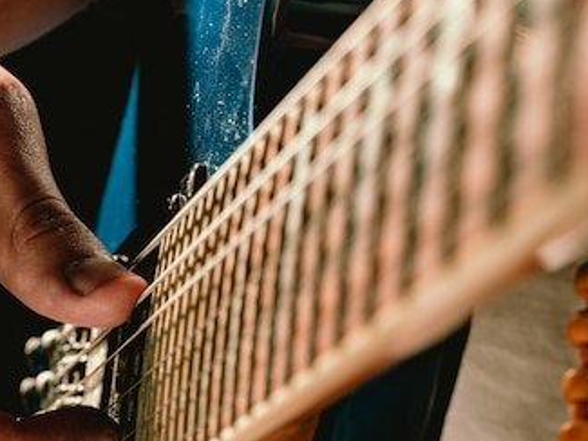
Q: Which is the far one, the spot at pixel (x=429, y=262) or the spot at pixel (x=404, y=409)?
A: The spot at pixel (x=404, y=409).
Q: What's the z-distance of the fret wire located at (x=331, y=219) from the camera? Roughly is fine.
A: 26 centimetres.
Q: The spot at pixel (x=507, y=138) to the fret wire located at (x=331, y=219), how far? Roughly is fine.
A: 4 centimetres.
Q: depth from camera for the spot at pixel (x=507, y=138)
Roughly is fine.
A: 22 centimetres.
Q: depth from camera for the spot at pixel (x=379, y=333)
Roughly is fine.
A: 24 centimetres.
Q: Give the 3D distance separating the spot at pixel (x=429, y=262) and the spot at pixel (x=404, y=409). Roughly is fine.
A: 12 centimetres.
